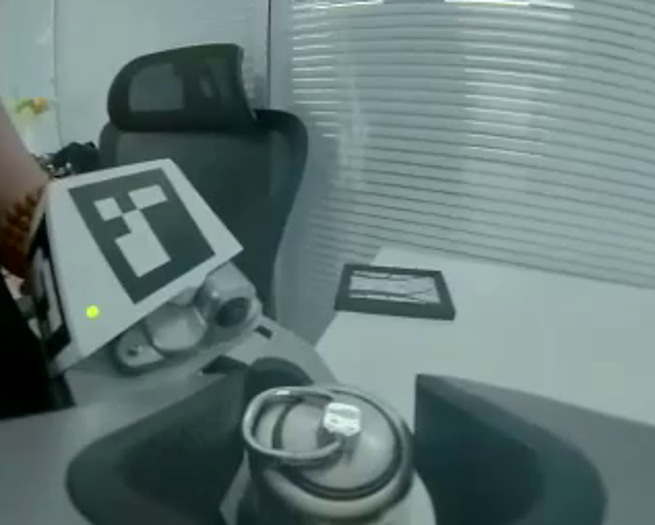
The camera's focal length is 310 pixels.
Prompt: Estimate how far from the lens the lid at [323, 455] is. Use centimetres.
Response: 8.2 centimetres

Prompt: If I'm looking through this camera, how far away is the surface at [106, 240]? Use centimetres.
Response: 10.2 centimetres

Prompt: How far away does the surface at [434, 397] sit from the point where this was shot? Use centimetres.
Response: 8.5 centimetres

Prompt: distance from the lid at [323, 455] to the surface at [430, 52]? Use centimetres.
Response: 56.4 centimetres

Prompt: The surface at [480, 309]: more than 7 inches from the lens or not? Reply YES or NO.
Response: YES

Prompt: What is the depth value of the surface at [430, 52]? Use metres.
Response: 0.437 metres

